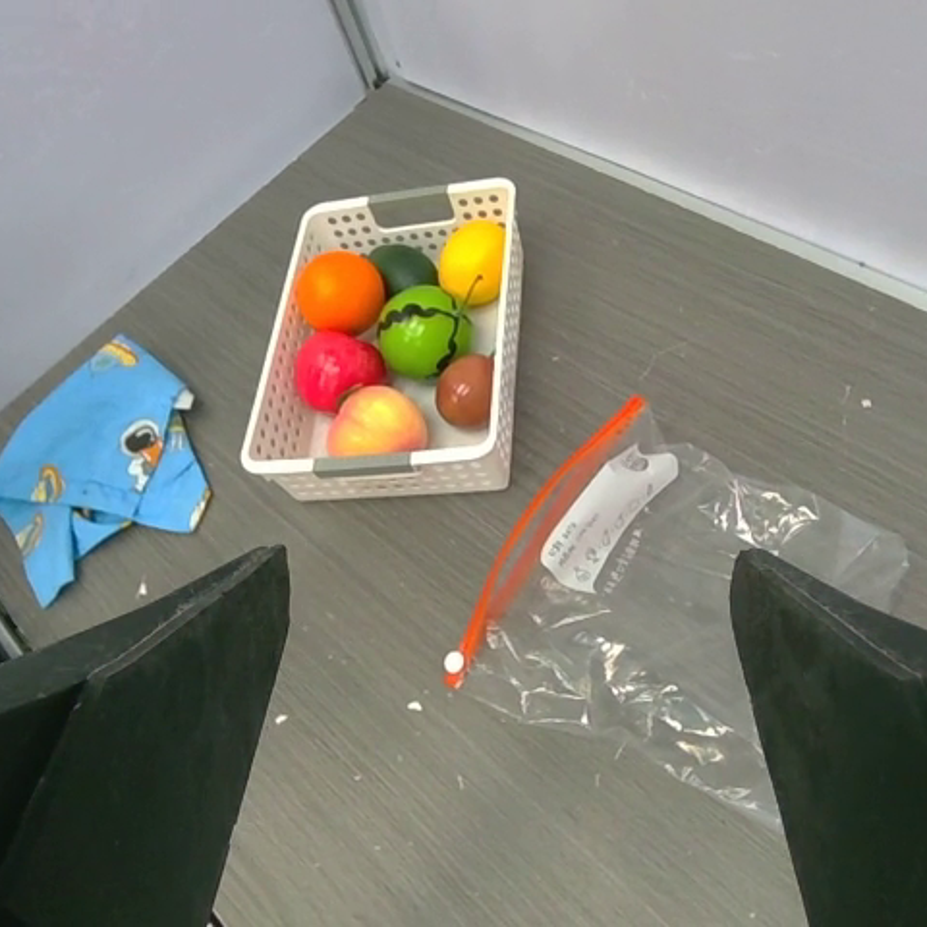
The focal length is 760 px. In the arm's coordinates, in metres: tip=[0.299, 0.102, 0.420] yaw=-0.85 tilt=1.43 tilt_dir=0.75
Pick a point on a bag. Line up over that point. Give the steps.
Bag: pixel (599, 632)
Going straight down, the gripper lands at: (628, 822)
Error right in the image ≈ -0.012 m
Error up in the image ≈ 0.127 m
Image right, in the arm's axes = (cos(yaw), sin(yaw)) = (cos(-0.85), sin(-0.85)) = (0.660, -0.751)
Image up, in the arm's axes = (-sin(yaw), cos(yaw)) = (0.751, 0.660)
Move = error right × image right + error up × image up = -0.012 × (0.660, -0.751) + 0.127 × (0.751, 0.660) = (0.087, 0.093) m
New position = tip + move = (0.299, 0.102) + (0.087, 0.093) = (0.386, 0.195) m
Length of the move = √(0.087² + 0.093²) = 0.127 m
Lined up already (within 0.02 m)? 0.127 ≥ 0.02, so no
